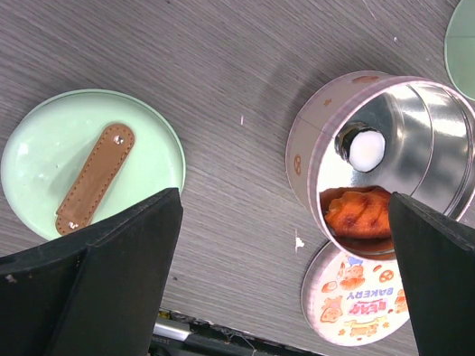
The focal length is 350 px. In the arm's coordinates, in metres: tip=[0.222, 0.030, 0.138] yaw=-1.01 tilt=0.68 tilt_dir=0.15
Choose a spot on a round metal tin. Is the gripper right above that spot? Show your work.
Round metal tin: at (424, 119)
Going straight down, the gripper lands at: (232, 137)
Error right in the picture: about 0.149 m
Error up in the picture: about 0.013 m
Picture right, in the arm's axes = (cos(yaw), sin(yaw)) = (cos(-1.01), sin(-1.01)) = (0.532, -0.847)
Picture up, in the arm's axes = (-sin(yaw), cos(yaw)) = (0.847, 0.532)
Move = error right * picture right + error up * picture up = 0.149 * (0.532, -0.847) + 0.013 * (0.847, 0.532) = (0.090, -0.119) m
New position = tip + move = (0.222, 0.030) + (0.090, -0.119) = (0.312, -0.089) m
Distance to move = sqrt(0.090^2 + (-0.119)^2) = 0.149 m
Lined up (within 0.02 m)? 0.149 >= 0.02, so no
